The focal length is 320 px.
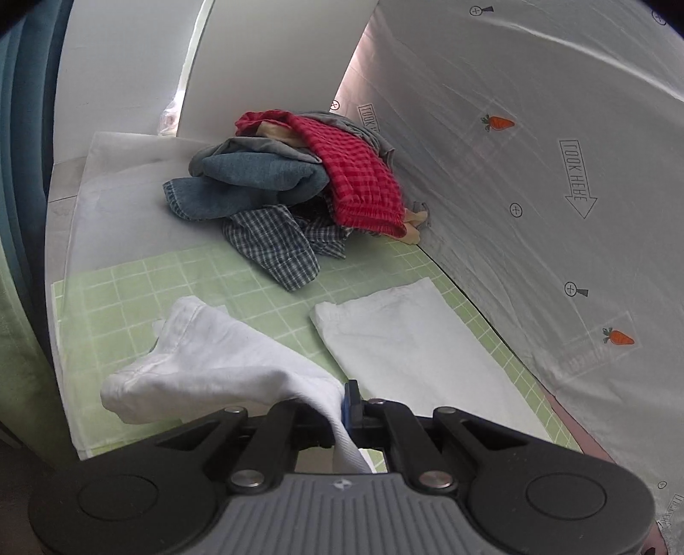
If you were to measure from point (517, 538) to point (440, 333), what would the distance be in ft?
1.670

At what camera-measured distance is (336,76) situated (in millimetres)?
629

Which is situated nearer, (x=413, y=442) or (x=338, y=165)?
(x=413, y=442)

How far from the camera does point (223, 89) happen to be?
19.61 inches

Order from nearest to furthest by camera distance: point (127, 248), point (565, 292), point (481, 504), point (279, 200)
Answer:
point (481, 504), point (127, 248), point (279, 200), point (565, 292)

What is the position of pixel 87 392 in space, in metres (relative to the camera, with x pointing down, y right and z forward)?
(0.080, -0.249, 0.234)

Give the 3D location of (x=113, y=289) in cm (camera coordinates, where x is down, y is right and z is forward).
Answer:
(-2.7, -27.4, 31.6)

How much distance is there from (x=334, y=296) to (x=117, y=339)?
305mm

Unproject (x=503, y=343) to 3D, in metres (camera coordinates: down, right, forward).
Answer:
(0.065, 0.339, 0.602)

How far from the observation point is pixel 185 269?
0.384 metres

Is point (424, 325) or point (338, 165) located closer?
point (338, 165)

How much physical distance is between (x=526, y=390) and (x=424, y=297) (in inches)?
11.06

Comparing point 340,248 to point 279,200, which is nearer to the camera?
point 279,200

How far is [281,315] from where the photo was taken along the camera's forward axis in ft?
1.338

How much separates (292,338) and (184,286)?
0.502ft

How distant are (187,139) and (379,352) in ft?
1.754

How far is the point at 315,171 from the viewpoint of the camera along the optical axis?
0.400 metres

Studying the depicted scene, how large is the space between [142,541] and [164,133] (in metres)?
0.665

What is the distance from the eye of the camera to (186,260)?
39.5 centimetres

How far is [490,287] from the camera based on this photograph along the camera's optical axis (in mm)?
625

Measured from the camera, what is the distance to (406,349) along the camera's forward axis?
46.3 cm

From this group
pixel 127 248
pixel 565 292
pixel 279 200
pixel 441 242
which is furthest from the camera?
pixel 441 242

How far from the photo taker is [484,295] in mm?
630
